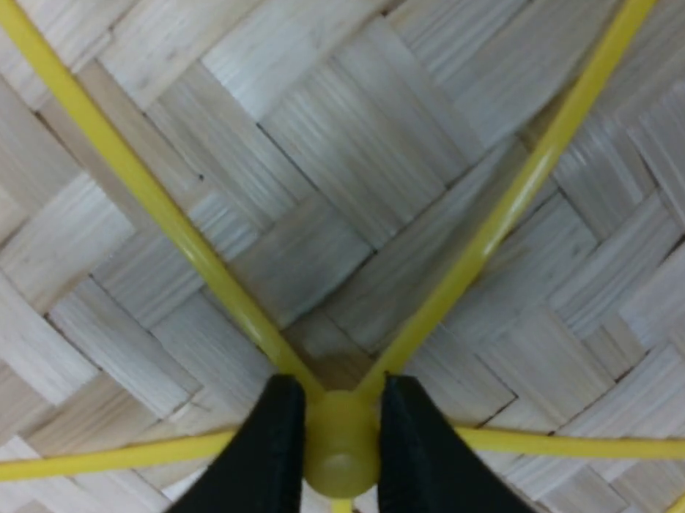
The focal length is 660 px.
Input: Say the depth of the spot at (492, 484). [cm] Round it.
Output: About 8 centimetres from the camera.
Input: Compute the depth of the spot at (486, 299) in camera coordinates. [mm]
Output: About 124 millimetres.
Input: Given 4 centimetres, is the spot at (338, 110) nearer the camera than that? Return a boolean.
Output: False
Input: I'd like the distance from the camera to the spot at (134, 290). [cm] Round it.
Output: I'd say 12 centimetres.
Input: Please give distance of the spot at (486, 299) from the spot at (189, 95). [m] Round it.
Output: Looks like 0.06 metres.
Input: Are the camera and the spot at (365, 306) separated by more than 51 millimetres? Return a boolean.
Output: True
